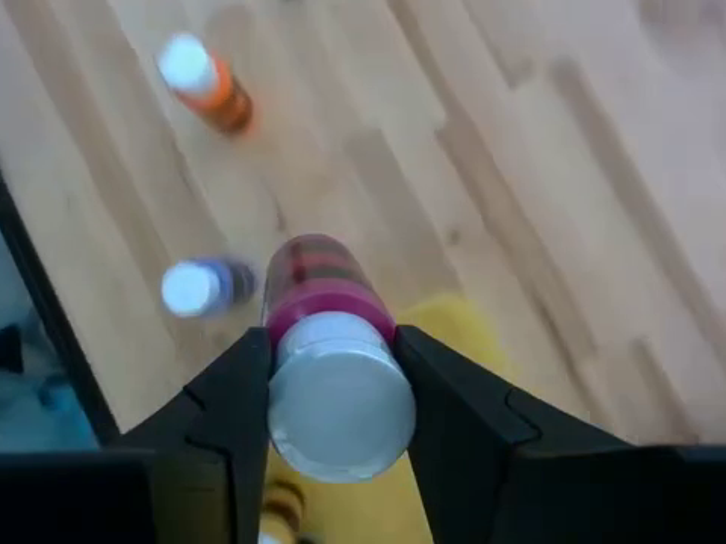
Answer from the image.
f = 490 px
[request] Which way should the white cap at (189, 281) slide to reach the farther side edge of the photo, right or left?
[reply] Right
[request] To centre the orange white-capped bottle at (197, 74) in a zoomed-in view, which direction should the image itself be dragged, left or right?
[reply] Right
